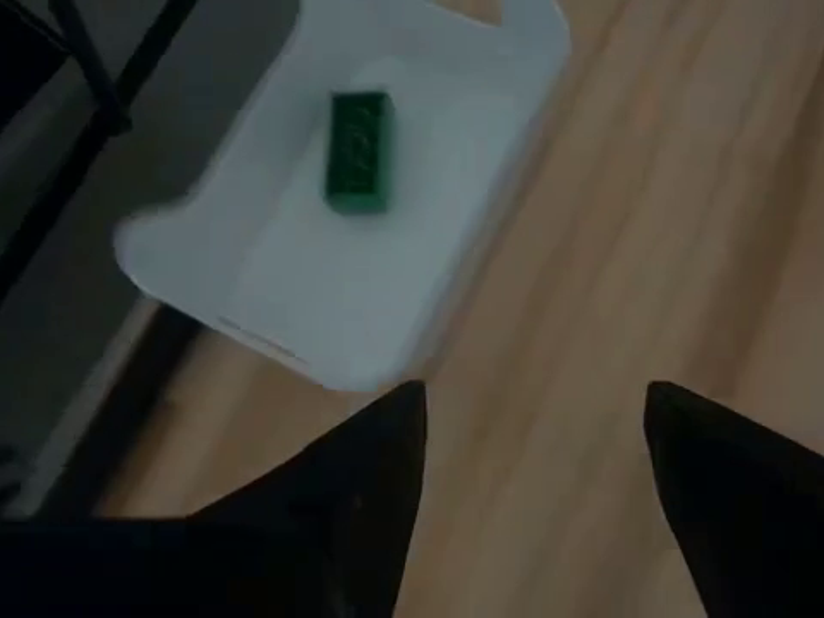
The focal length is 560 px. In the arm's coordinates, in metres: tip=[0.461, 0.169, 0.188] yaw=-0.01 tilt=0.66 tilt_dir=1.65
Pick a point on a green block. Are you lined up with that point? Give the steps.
Green block: pixel (359, 145)
Spot straight below the gripper: (539, 460)
Offset right in the picture ~ -0.091 m
Offset up in the picture ~ 0.162 m
Picture right, in the arm's axes = (cos(yaw), sin(yaw)) = (cos(-0.01), sin(-0.01)) = (1.000, -0.010)
Picture up, in the arm's axes = (-sin(yaw), cos(yaw)) = (0.010, 1.000)
Move = offset right * picture right + offset up * picture up = -0.091 * (1.000, -0.010) + 0.162 * (0.010, 1.000) = (-0.089, 0.163) m
New position = tip + move = (0.461, 0.169) + (-0.089, 0.163) = (0.372, 0.332) m
Distance to move = sqrt((-0.089)**2 + 0.163**2) = 0.186 m
Lined up (within 0.02 m)? 0.186 >= 0.02, so no
